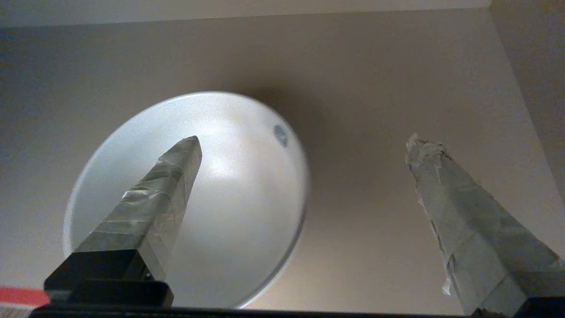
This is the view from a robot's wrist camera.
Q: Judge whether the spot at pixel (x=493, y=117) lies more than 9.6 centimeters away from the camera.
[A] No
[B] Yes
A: B
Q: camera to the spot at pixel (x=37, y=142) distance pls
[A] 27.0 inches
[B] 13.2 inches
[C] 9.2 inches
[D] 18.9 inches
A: C
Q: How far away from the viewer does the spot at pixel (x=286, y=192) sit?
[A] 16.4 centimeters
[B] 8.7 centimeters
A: A
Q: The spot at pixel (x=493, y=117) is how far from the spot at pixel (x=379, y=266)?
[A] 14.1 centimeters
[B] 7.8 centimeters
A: A
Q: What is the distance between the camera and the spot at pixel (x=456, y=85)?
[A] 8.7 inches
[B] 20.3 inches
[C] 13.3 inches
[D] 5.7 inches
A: A
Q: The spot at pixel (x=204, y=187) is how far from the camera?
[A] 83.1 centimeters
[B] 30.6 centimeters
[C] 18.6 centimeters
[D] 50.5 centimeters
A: C
